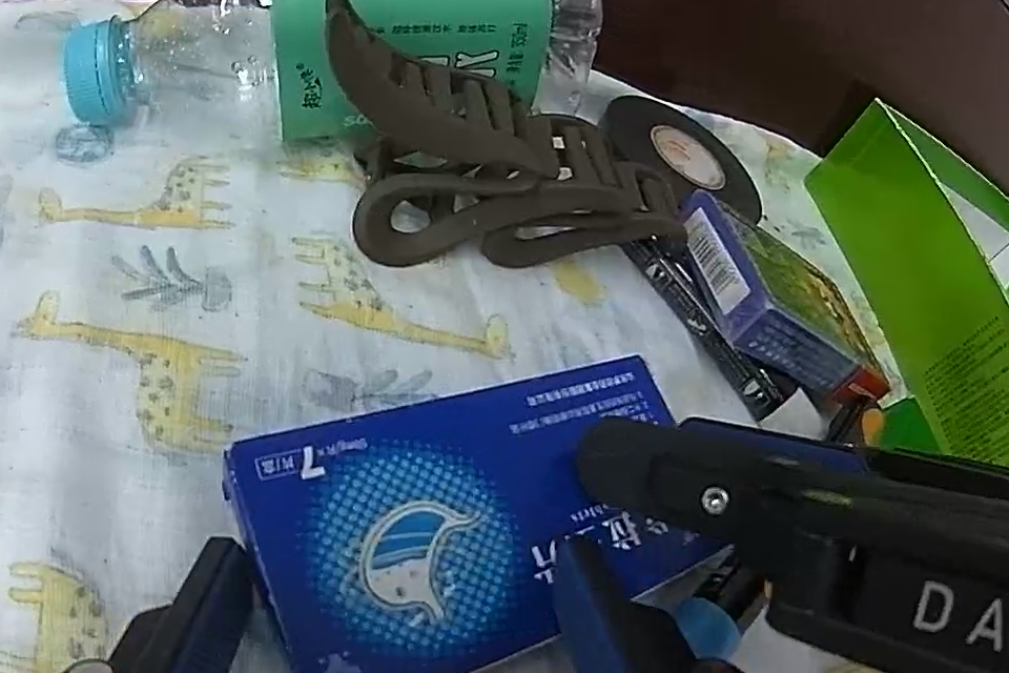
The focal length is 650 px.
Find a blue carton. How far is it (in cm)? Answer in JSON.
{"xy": [404, 533], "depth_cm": 11.7}
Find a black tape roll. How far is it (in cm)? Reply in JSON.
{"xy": [655, 135], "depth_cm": 22.2}
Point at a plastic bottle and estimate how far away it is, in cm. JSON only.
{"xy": [193, 67], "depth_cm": 16.2}
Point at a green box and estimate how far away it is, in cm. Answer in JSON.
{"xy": [941, 248], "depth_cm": 21.2}
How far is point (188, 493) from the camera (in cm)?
12.6
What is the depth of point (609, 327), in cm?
18.6
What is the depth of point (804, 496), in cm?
7.8
